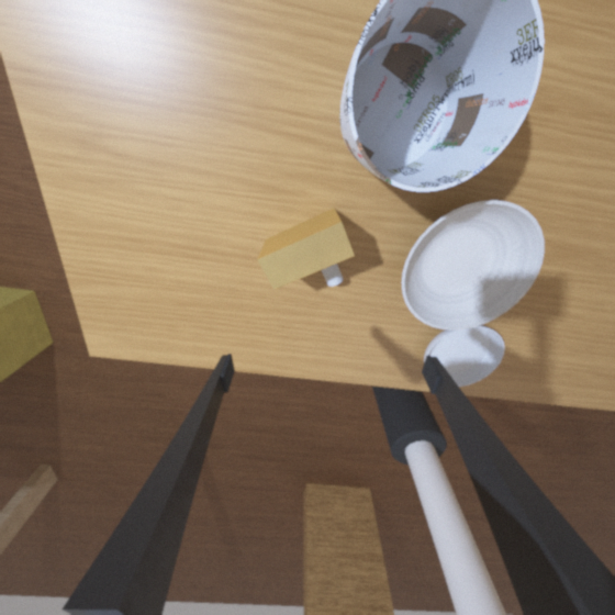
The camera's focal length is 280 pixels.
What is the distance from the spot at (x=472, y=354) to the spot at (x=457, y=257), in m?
0.15

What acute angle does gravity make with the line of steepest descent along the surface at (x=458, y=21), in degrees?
4

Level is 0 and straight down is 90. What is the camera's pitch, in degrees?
61

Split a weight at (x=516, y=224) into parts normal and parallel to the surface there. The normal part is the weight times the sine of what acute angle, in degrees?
38

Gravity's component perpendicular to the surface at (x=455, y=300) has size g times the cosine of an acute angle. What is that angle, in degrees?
32

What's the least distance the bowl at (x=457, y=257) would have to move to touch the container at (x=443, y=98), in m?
0.05

